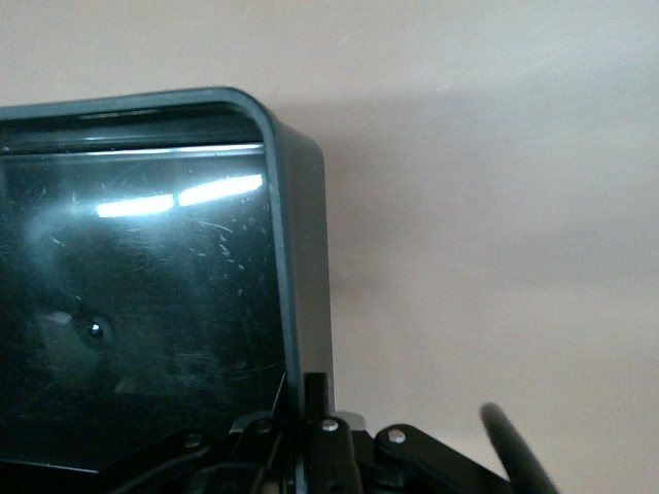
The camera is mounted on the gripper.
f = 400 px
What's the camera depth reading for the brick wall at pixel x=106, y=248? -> There isn't a brick wall in this view.
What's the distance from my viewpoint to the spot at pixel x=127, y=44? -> Roughly 25.9 cm.
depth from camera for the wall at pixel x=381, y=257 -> Roughly 28.3 cm.
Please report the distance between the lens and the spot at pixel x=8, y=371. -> Roughly 23.3 cm.
